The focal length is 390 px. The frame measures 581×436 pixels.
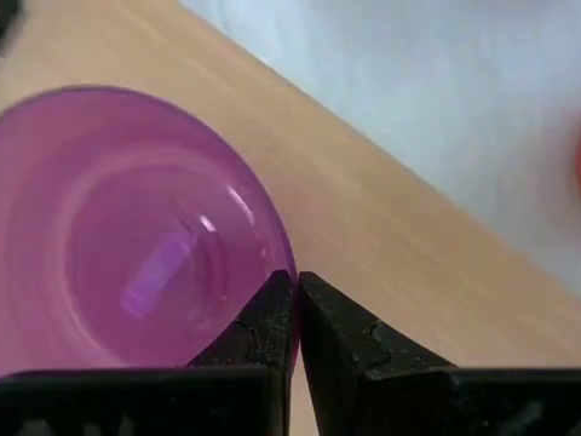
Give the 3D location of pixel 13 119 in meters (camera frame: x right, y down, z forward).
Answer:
(-0.087, -0.031, 0.116)

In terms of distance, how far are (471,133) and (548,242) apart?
88 millimetres

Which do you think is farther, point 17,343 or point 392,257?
point 392,257

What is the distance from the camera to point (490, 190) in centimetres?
27.7

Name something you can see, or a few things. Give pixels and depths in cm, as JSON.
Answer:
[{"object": "purple bowl", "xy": [99, 236], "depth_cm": 13.0}]

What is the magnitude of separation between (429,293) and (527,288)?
3.2 cm

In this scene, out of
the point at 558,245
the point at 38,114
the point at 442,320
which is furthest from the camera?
the point at 558,245

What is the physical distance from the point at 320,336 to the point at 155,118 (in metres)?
0.08

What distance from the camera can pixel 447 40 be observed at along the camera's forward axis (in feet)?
0.94

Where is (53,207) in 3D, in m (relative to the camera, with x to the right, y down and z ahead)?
(-0.081, -0.004, 0.127)

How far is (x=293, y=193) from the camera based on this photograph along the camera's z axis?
0.520 feet

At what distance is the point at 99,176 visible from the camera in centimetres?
12.6

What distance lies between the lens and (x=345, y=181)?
15.5 cm

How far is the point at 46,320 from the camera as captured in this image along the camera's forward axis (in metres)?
0.13

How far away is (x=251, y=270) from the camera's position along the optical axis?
5.01 inches

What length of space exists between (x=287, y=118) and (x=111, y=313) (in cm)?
9.7

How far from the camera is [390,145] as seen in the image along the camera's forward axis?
0.956 ft

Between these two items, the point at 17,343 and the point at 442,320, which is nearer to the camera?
the point at 17,343
